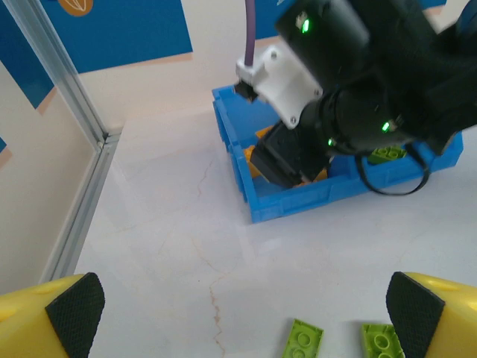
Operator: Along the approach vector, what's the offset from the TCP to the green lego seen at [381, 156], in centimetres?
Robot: Around 35.8 centimetres
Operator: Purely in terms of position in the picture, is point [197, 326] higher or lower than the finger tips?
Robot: Lower
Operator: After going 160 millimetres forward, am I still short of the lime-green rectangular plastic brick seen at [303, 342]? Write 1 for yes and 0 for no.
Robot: 0
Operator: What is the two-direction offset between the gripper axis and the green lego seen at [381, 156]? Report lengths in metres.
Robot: Right 0.219 metres and down 0.094 metres
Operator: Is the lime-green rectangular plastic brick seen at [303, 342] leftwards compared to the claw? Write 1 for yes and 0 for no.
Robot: 0
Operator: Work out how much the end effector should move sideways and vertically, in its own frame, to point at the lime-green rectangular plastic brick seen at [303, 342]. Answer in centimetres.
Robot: Right 6.3 centimetres and down 20.5 centimetres
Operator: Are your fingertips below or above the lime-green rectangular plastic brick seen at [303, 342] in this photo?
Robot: Above
